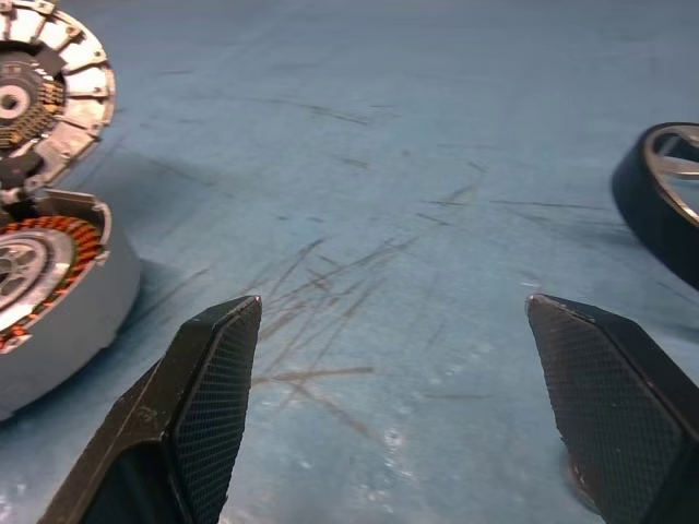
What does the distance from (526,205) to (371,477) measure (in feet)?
0.424

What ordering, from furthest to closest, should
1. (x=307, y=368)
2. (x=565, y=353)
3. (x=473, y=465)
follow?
(x=307, y=368)
(x=473, y=465)
(x=565, y=353)

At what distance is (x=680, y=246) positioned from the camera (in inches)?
4.85

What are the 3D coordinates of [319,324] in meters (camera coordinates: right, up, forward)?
(-0.009, -0.022, 0.154)

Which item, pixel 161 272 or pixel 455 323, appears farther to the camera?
pixel 161 272

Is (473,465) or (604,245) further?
(604,245)

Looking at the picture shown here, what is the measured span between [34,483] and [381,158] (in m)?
0.189

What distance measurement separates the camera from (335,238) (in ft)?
0.604

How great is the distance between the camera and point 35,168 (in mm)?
179

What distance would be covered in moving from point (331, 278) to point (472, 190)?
0.080 m

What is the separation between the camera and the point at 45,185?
0.584 feet

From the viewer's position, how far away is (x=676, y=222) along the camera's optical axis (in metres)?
0.123

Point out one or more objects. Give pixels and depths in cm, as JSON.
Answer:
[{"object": "housing", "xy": [45, 284], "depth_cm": 14.5}]

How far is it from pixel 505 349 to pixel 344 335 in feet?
0.173

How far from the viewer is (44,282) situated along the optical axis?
14.6 cm

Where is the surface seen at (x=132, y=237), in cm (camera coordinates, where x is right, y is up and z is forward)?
(-9.9, 1.3, 20.1)

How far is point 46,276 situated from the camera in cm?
14.8

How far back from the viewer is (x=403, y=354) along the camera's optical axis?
0.464 feet
